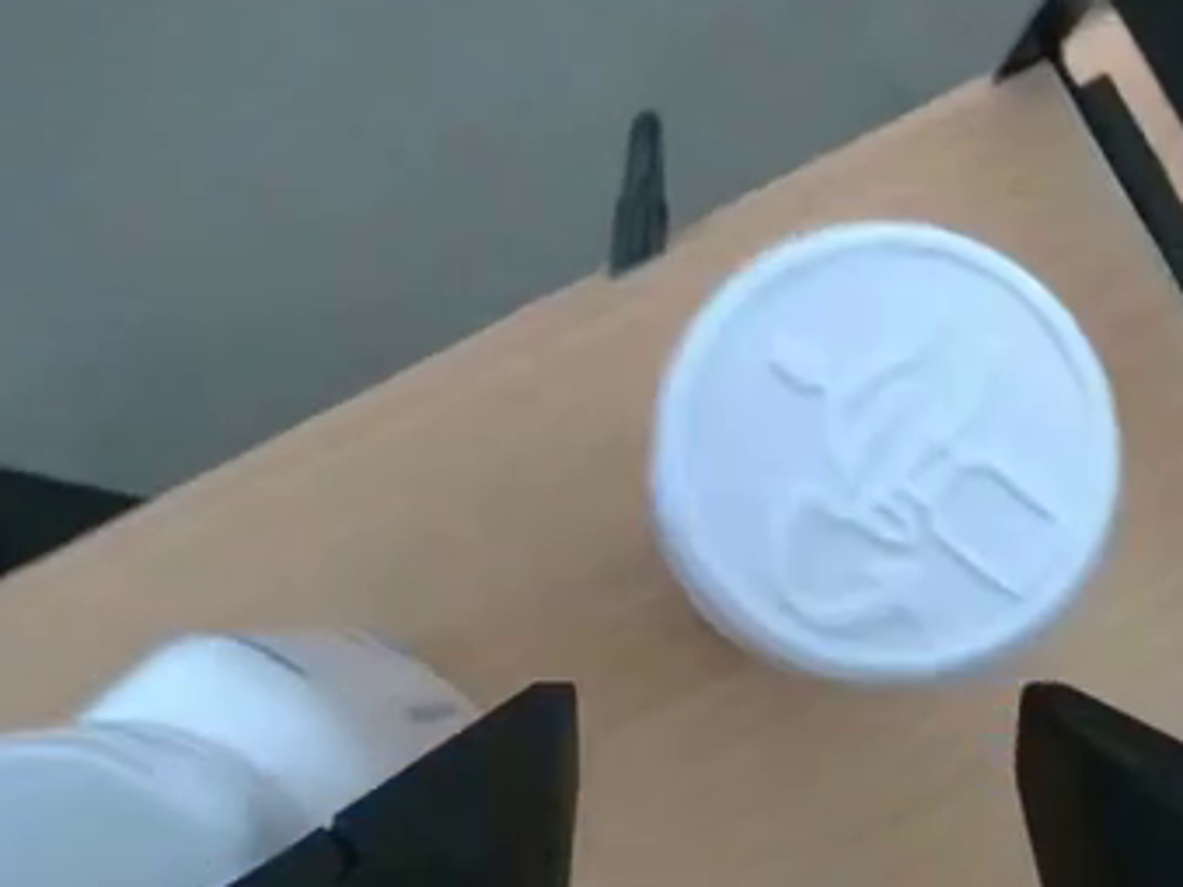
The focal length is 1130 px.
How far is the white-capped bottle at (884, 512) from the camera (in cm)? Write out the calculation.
Physical size ≈ 4.0 cm
Edge pixels: (884, 225), (884, 679)
Size in pixels = 679 - 225 = 454 px
Distance = focal length * physical size / size in pixels = 1130 * 4.0 / 454 = 10.0 cm
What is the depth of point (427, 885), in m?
0.066
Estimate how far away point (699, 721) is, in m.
0.169
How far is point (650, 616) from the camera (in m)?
0.169
